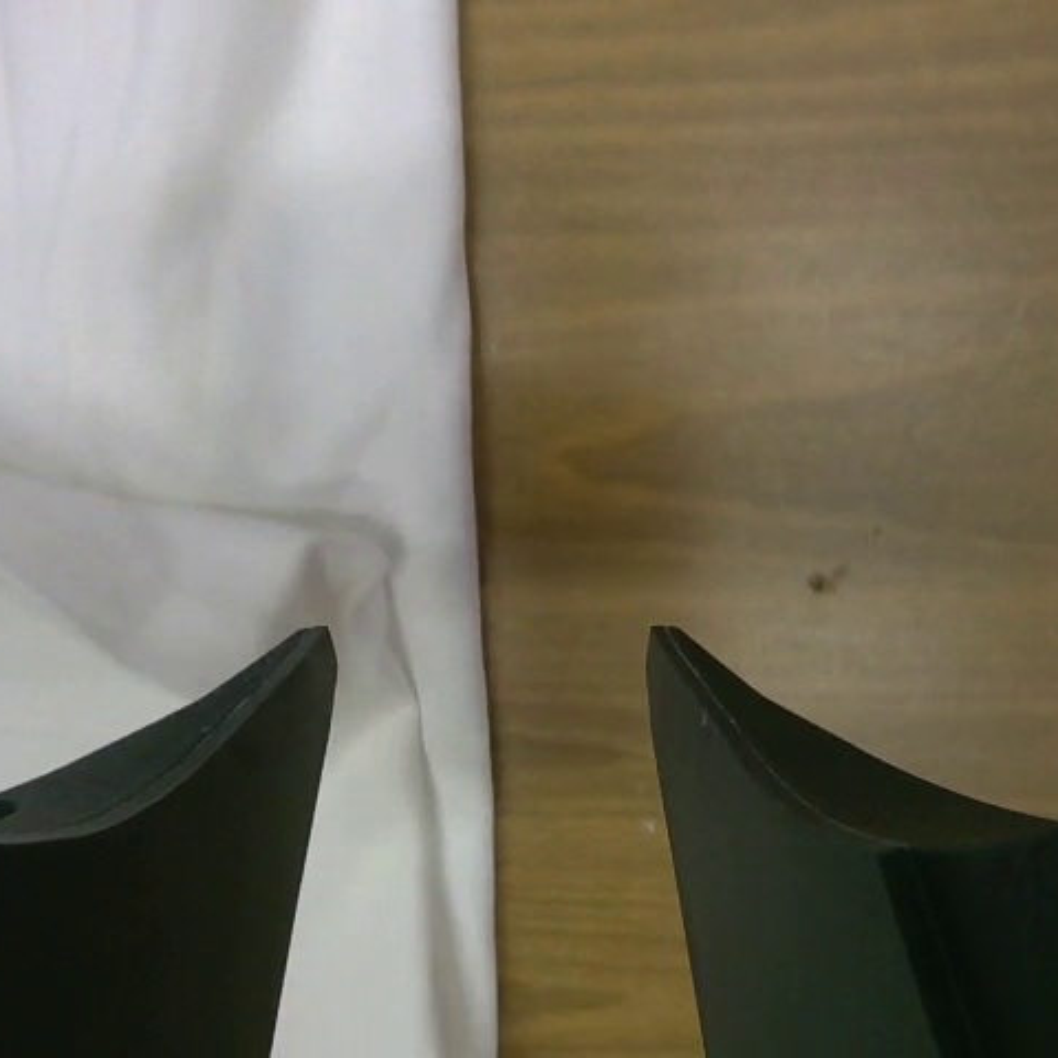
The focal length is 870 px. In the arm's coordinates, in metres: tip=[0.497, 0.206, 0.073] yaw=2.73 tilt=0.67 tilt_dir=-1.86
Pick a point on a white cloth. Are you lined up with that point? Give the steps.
White cloth: at (142, 408)
Where the gripper would land if it went straight down: (517, 570)
Gap right in the image ≈ -0.085 m
Gap up in the image ≈ 0.038 m
Image right, in the arm's axes = (cos(yaw), sin(yaw)) = (cos(2.73), sin(2.73)) = (-0.916, 0.400)
Image up, in the arm's axes = (-sin(yaw), cos(yaw)) = (-0.400, -0.916)
Move = gap right × image right + gap up × image up = -0.085 × (-0.916, 0.400) + 0.038 × (-0.400, -0.916) = (0.063, -0.069) m
Goal = tip + move = (0.497, 0.206) + (0.063, -0.069) = (0.560, 0.137) m
Length of the move = √(0.063² + (-0.069)²) = 0.093 m
Lined up (within 0.02 m)? 0.093 ≥ 0.02, so no
